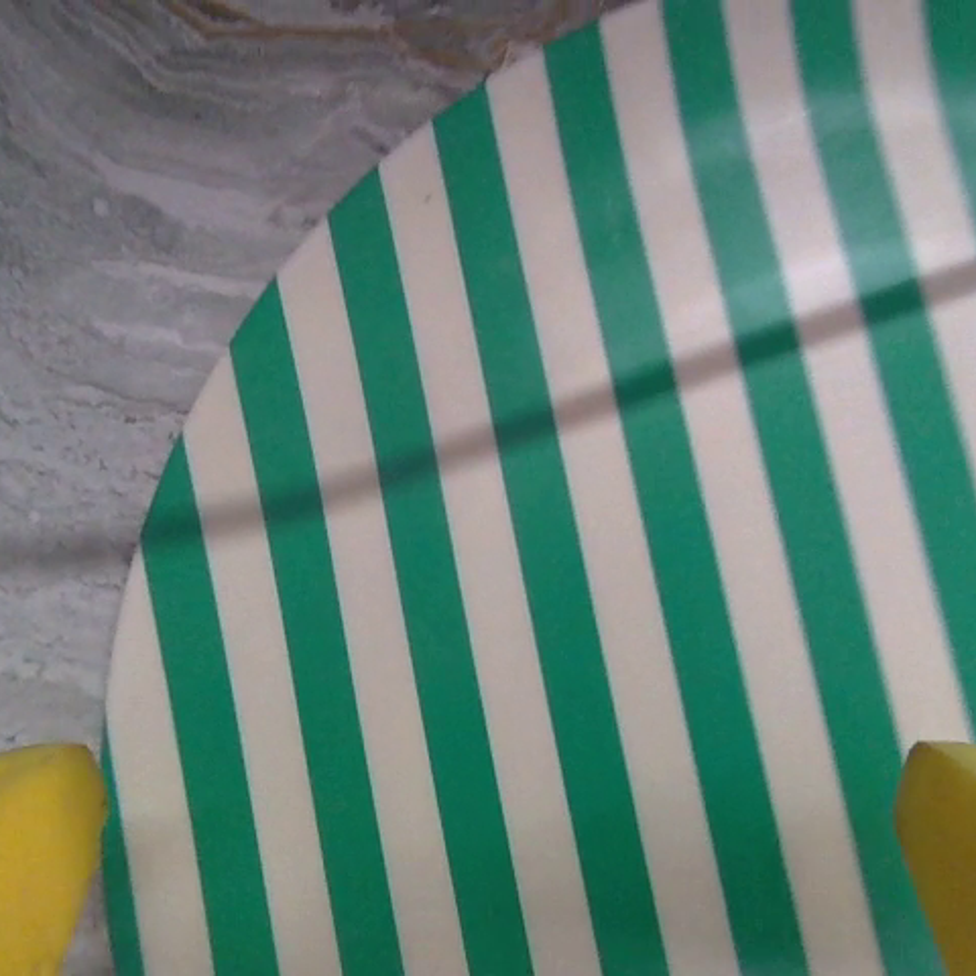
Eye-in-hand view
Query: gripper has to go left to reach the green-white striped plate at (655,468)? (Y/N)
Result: N
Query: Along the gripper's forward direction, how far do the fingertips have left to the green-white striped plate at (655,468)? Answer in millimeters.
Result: approximately 53 millimeters
